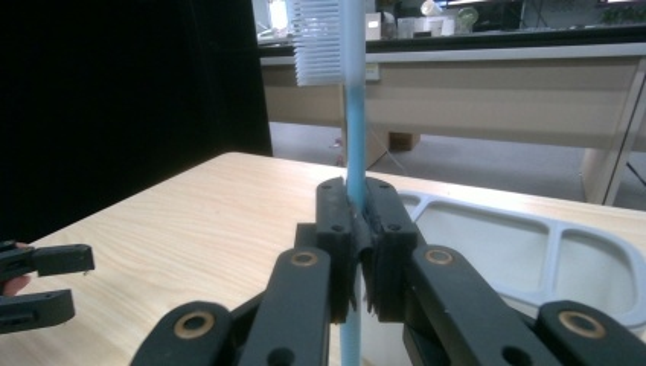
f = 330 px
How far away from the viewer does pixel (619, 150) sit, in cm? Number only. 129.0
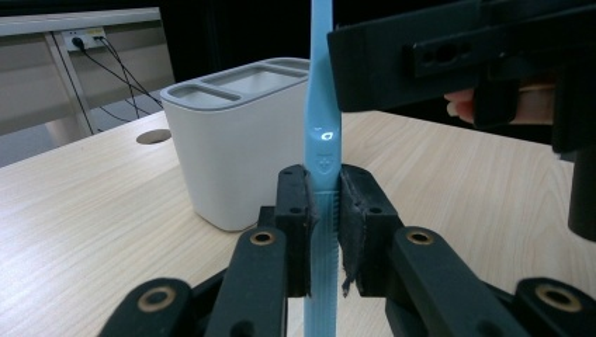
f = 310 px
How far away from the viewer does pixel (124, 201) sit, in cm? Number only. 29.9
